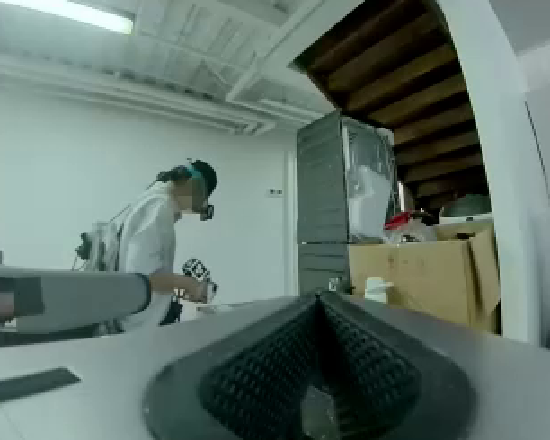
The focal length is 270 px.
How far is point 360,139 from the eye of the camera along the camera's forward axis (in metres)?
1.575

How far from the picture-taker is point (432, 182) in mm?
2621

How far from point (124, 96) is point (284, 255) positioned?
2.465 metres

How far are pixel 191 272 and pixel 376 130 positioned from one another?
1418 mm

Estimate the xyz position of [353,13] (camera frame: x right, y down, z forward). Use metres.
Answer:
(0.544, -1.516, 1.568)

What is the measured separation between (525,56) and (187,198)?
22.471 ft

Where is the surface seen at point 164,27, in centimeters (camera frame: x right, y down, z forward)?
(-97.2, -150.3, 182.7)

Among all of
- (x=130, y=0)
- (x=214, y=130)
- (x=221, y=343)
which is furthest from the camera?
(x=214, y=130)

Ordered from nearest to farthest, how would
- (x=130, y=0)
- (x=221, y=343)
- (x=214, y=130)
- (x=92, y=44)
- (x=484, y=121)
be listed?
(x=221, y=343) < (x=484, y=121) < (x=130, y=0) < (x=92, y=44) < (x=214, y=130)

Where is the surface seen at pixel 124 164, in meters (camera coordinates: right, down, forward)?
(-1.509, -0.497, 2.571)

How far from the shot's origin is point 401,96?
6.523 ft

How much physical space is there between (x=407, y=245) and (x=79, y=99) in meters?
3.079

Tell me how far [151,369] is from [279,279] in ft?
11.020

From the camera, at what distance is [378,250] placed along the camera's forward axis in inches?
38.75

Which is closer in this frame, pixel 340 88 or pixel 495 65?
pixel 495 65

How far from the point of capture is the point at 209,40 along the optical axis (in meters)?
2.011

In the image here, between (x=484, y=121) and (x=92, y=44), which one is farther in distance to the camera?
(x=92, y=44)

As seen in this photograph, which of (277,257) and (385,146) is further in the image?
(277,257)

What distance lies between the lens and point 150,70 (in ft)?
7.989

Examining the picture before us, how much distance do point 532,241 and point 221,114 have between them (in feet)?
8.928

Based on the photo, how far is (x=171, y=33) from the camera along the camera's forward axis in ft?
6.220

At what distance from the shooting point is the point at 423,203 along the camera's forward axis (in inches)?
111.42

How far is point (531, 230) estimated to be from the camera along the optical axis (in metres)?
0.792
